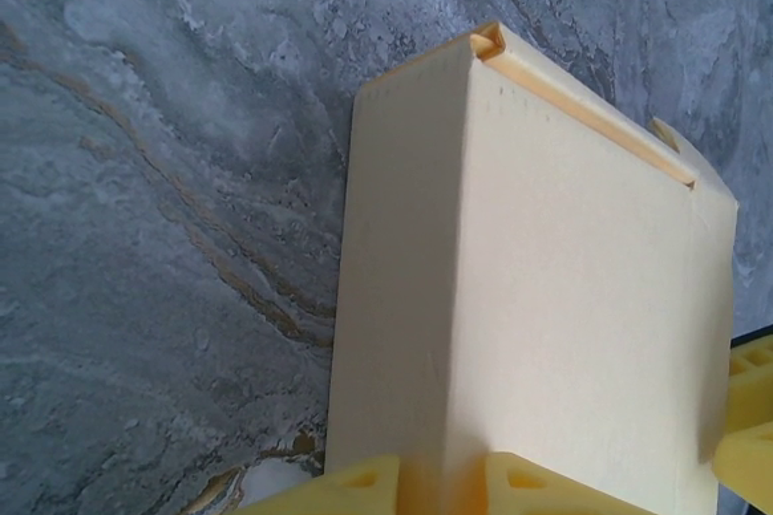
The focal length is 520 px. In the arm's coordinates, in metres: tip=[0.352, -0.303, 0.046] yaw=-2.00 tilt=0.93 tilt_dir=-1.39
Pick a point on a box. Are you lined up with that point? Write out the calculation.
Box: at (558, 275)
Going straight down, the gripper lands at: (438, 484)
Offset right in the picture ≈ 0.027 m
Offset up in the picture ≈ 0.038 m
Picture right, in the arm's axes = (cos(yaw), sin(yaw)) = (cos(-2.00), sin(-2.00)) = (-0.416, -0.909)
Picture up, in the arm's axes = (-sin(yaw), cos(yaw)) = (0.909, -0.416)
Move = offset right · picture right + offset up · picture up = 0.027 · (-0.416, -0.909) + 0.038 · (0.909, -0.416) = (0.023, -0.040) m
Target = tip + move = (0.352, -0.303) + (0.023, -0.040) = (0.375, -0.343) m
Distance to move = √(0.023² + (-0.040)²) = 0.046 m
Lined up (within 0.02 m)? 0.046 ≥ 0.02, so no
